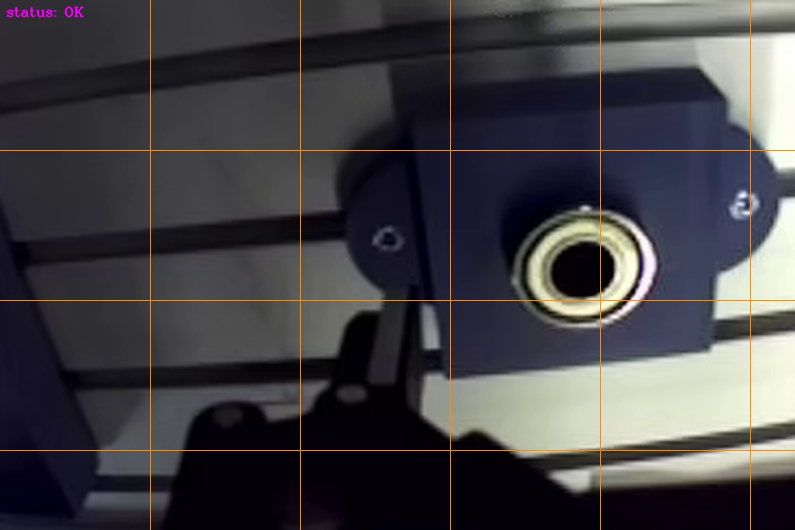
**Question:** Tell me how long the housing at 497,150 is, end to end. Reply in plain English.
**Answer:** Measured end to end, the housing at 497,150 is approximately 118mm.

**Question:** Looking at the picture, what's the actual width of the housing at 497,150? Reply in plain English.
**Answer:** The breadth of the housing at 497,150 is about 77mm.

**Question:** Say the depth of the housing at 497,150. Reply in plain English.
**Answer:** Looking through the camera, the housing at 497,150 is about 193mm away.

